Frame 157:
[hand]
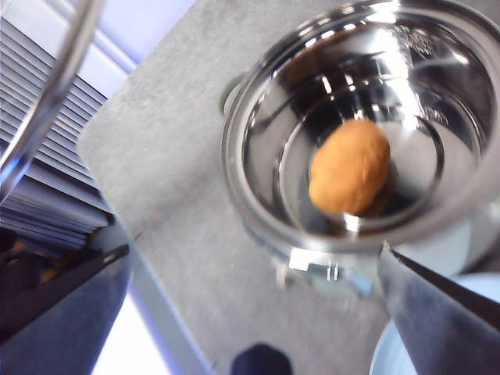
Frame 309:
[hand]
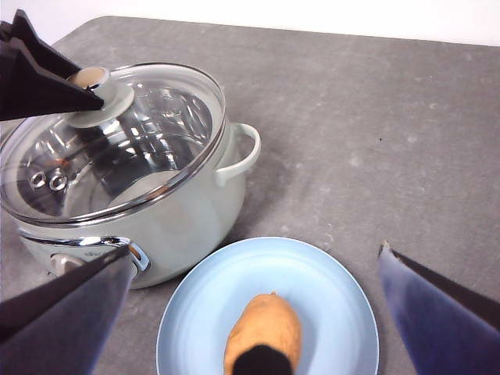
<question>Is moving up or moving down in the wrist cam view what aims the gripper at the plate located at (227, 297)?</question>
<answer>Down</answer>
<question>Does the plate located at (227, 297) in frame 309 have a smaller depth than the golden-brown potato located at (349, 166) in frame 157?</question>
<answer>No</answer>
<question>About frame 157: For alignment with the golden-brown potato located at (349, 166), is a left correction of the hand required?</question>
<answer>No</answer>
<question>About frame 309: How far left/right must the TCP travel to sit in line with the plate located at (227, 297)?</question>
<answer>Left by 0.029 m</answer>
